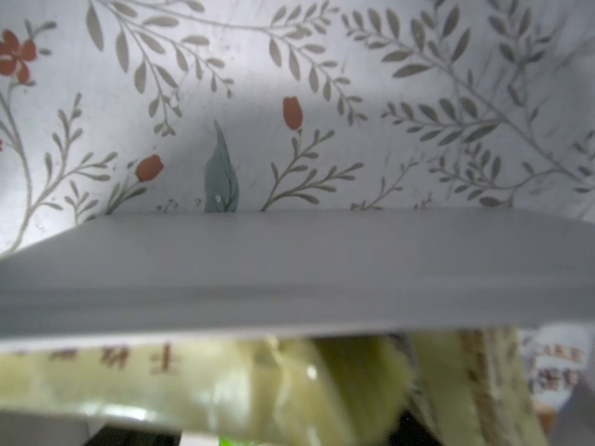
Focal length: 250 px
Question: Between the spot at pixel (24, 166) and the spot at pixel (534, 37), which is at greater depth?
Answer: The spot at pixel (534, 37).

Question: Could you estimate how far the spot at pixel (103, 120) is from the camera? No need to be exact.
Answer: 7 centimeters.

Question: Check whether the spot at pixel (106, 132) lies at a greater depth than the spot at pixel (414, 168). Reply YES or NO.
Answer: NO.

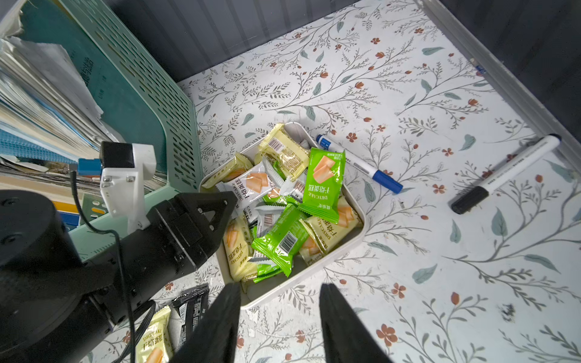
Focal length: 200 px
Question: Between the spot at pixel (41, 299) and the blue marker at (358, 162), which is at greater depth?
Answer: The blue marker at (358, 162).

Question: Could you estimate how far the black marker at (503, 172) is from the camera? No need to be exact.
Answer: 24 centimeters.

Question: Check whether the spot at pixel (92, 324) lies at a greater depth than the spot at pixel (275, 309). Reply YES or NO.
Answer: NO.

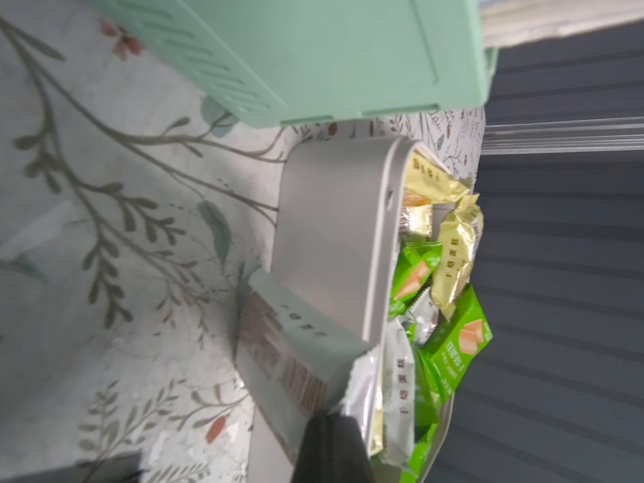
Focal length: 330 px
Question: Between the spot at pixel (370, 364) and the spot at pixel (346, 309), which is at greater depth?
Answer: The spot at pixel (346, 309).

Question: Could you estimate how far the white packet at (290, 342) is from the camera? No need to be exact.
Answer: 10 centimeters.

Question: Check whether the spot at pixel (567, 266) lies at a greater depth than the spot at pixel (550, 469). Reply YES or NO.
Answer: YES.

